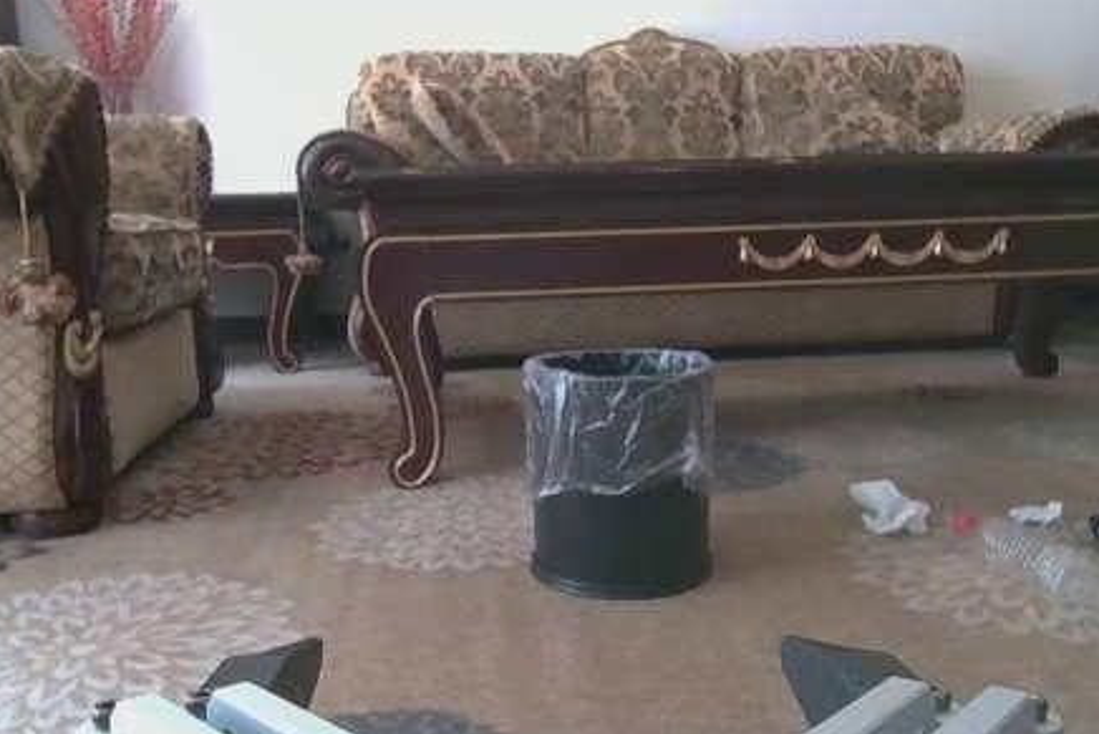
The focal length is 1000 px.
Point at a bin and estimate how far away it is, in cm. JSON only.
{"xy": [618, 417], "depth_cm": 110.8}
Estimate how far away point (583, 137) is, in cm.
328.8
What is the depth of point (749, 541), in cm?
134.3
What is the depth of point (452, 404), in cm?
233.4
